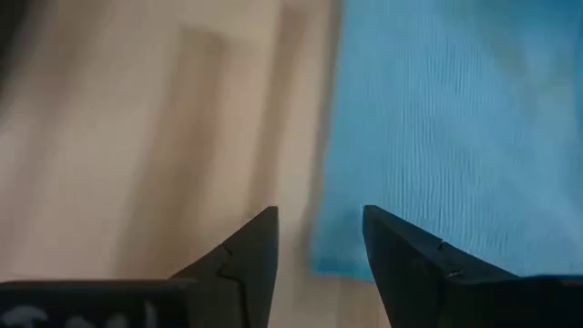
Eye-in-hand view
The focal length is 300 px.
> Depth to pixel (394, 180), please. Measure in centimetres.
13.8 centimetres.
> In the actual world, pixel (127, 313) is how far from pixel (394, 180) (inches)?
4.9 inches.
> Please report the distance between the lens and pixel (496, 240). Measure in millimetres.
139 millimetres.
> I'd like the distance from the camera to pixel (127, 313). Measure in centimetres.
3.5 centimetres.
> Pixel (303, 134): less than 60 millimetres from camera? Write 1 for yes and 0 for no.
0
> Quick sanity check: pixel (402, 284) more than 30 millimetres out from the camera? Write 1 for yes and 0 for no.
1
